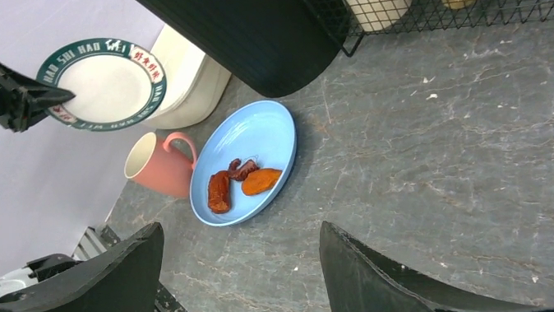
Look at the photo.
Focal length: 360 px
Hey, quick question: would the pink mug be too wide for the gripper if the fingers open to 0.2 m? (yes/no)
no
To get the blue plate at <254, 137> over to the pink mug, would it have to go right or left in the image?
left
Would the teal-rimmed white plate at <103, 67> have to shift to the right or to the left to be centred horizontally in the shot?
right
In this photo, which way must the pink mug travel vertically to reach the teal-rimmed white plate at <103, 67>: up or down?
up
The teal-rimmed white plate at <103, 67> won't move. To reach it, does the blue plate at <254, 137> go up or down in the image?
up
